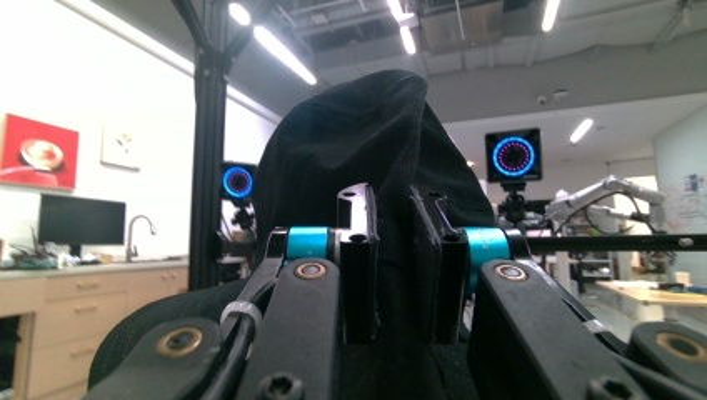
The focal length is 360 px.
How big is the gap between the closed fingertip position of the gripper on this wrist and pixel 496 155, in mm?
853

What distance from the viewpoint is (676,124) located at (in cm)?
506.5

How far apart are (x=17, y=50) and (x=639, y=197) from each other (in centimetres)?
441.1

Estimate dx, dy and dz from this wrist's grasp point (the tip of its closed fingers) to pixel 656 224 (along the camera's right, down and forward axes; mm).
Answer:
(1821, 139, 2062)

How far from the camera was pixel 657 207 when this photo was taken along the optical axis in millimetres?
2200

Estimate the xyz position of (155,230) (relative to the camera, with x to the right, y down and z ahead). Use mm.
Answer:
(-1912, 298, 3479)

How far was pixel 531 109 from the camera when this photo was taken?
5.14 metres

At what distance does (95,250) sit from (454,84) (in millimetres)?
4798

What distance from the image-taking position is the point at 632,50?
477.6 centimetres

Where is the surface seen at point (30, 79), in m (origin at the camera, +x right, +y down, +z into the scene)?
(-2.432, -0.910, 2.707)

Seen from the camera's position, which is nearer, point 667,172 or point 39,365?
point 39,365

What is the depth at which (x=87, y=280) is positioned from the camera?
97.00 inches

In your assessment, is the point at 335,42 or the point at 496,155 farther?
the point at 335,42

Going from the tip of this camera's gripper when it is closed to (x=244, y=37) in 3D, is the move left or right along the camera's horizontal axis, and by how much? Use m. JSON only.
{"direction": "left", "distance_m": 0.405}

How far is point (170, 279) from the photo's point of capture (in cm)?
312.8

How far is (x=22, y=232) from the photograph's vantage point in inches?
97.45

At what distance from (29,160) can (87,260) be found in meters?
0.84

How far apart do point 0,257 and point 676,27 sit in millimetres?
6843

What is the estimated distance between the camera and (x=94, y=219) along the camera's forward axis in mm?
2903

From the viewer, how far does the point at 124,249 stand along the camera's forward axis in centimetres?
315.9

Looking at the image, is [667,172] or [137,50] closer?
[137,50]

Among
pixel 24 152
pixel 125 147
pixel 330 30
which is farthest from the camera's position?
pixel 330 30

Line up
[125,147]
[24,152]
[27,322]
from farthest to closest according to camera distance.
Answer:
[125,147]
[24,152]
[27,322]

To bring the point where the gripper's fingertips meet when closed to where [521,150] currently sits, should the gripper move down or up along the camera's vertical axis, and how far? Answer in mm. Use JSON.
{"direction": "up", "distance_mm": 125}

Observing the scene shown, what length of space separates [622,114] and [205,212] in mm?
5774

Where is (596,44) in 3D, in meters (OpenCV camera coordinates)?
(3.173, -2.045, 4.704)

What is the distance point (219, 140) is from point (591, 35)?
5.14 m
